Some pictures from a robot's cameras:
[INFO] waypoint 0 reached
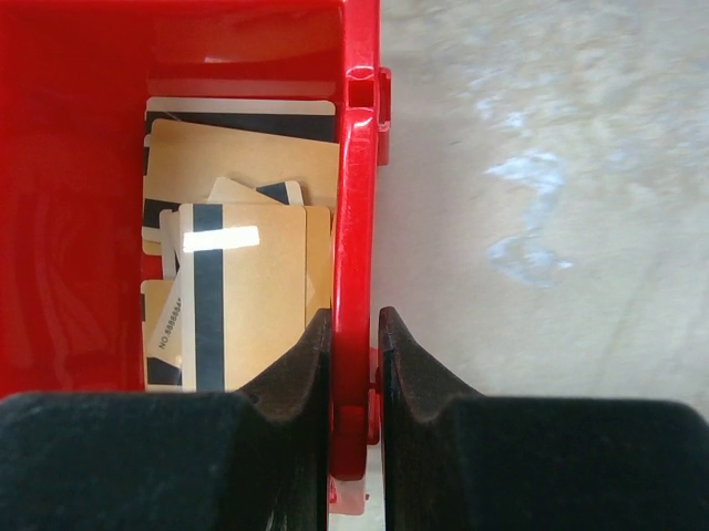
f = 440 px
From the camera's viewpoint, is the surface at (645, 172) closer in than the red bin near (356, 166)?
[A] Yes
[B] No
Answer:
B
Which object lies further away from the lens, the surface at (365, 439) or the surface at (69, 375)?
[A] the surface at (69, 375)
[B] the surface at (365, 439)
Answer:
A
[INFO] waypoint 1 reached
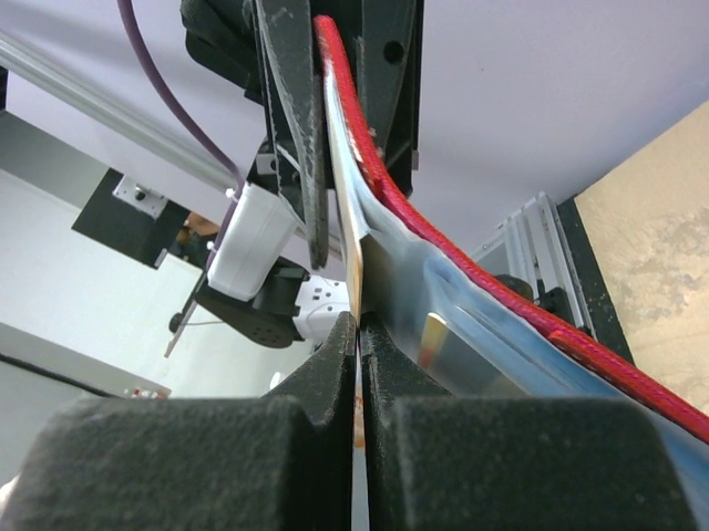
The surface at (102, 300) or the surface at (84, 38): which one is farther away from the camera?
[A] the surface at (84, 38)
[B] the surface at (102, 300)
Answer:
B
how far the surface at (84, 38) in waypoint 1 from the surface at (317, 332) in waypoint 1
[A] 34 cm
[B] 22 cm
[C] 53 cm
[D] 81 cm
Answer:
C
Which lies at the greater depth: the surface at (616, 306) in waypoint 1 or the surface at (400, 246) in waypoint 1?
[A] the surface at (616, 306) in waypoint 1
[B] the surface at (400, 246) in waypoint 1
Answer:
A
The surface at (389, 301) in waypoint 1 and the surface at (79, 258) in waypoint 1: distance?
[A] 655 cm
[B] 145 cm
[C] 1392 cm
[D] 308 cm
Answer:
D
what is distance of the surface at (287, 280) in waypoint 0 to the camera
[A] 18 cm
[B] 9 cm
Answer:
A
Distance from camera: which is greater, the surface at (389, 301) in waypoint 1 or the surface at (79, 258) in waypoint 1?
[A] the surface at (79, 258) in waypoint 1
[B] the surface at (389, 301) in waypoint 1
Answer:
A
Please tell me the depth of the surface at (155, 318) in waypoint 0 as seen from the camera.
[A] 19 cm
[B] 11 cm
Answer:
A
